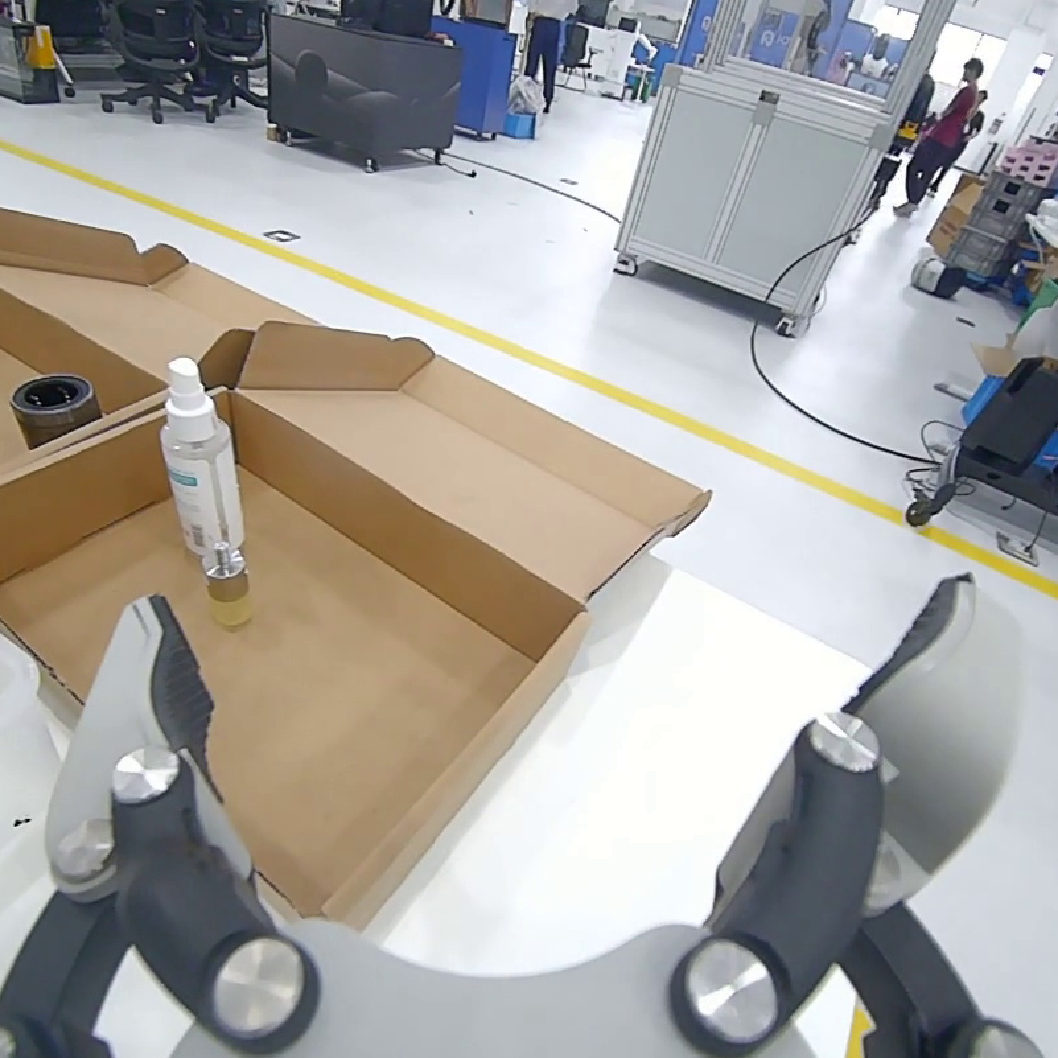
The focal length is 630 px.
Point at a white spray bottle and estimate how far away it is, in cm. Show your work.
Location: (196, 437)
Opposite edges: (167, 463), (233, 449)
Span in pixels = √((233 − 167)² + (463 − 449)²) = 67 px
Real span ≈ 3.8 cm
Distance = focal length × real span / span in pixels = 630 × 3.8 / 67 = 35.7 cm
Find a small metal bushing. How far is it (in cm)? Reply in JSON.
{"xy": [54, 404], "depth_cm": 44.1}
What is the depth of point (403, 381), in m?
0.633
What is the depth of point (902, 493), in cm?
186.6
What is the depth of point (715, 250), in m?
2.480
